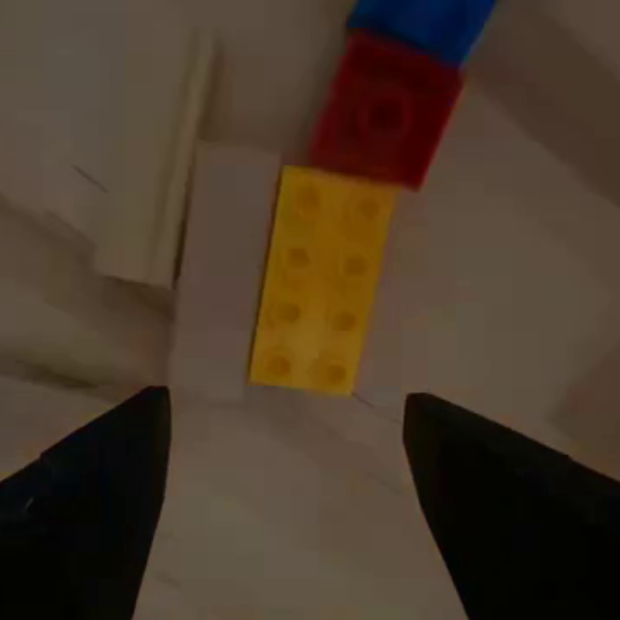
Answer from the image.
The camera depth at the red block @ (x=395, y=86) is 14.4 cm.
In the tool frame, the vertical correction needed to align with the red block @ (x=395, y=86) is 6.0 cm up.
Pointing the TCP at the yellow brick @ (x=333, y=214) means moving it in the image up.
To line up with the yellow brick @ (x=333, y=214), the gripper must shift right.
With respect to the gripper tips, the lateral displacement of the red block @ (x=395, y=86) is 2.9 cm to the right.
